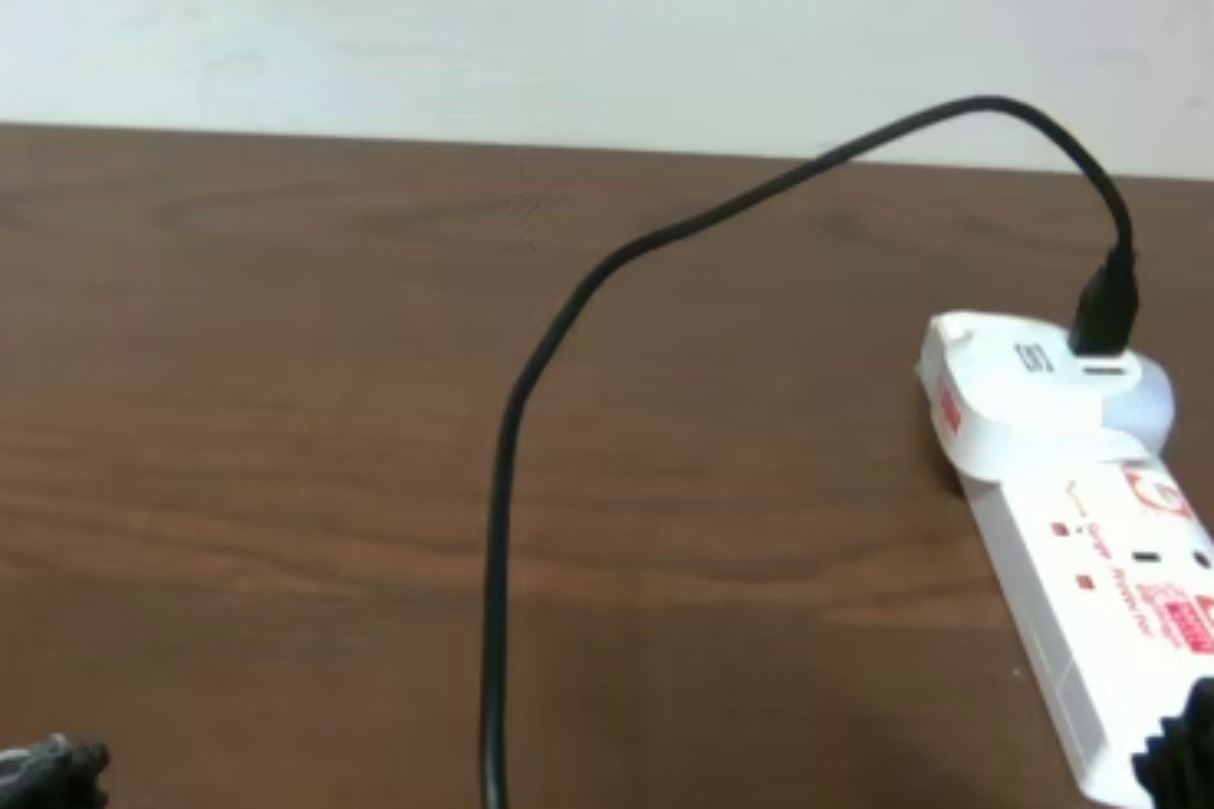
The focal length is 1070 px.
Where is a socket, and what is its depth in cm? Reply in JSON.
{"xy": [1116, 573], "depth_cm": 29.2}
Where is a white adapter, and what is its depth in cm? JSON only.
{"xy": [1037, 373], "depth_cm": 33.4}
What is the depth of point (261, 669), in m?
0.298
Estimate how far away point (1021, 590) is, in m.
0.311
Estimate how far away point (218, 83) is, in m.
0.587
